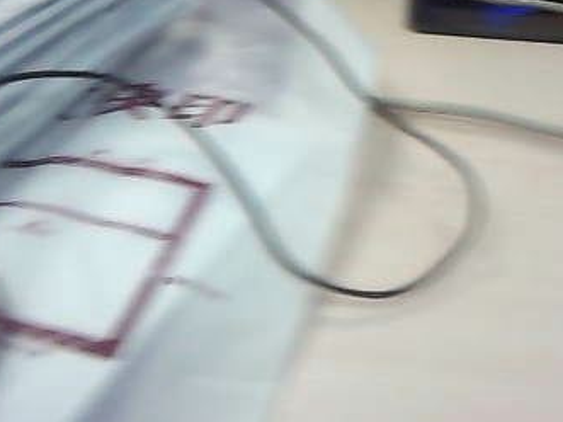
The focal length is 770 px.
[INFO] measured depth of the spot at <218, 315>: 0.29m
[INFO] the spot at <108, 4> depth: 0.38m
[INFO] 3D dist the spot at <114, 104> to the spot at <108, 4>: 0.05m
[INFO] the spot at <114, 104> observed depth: 0.38m
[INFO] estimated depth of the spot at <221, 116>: 0.37m
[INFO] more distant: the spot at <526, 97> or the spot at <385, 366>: the spot at <526, 97>
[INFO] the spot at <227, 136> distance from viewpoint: 0.36m
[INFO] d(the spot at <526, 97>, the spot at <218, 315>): 0.26m
